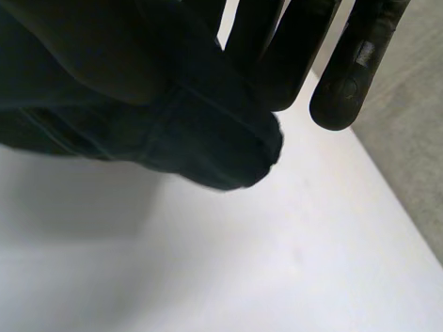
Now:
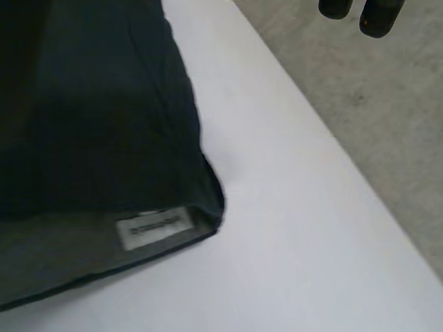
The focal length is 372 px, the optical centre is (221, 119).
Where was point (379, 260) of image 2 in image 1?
out of view
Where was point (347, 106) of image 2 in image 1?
[439, 205]
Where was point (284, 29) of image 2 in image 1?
[373, 117]
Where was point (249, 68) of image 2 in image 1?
[332, 155]
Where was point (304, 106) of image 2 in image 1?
[389, 199]
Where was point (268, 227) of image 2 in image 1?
[331, 331]
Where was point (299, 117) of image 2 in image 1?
[382, 210]
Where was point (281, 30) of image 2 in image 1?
[370, 118]
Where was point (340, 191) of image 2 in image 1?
[424, 302]
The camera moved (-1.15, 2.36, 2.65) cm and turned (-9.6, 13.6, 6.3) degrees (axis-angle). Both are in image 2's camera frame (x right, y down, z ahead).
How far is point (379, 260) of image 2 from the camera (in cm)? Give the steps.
In image 1: out of view, so can't triangulate
Depth ≈ 48.6 cm
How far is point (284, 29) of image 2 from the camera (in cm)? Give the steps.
In image 1: (373, 117)
Lens distortion: small
Corrected for the turn = (373, 117) rotated by (9.6, -13.6, -6.3) degrees = (275, 45)
Disparity in y = 45 - 29 = 16 px
Pixels from centre = 45 - 119 = -74 px
Depth = (focal length · move down - pixels from centre · move ahead) / disparity = (372 · 2.36 - (-74) · 2.65) / 16 = (877.92 - (-196.1)) / 16 = 1074.02 / 16 = 67.1 cm
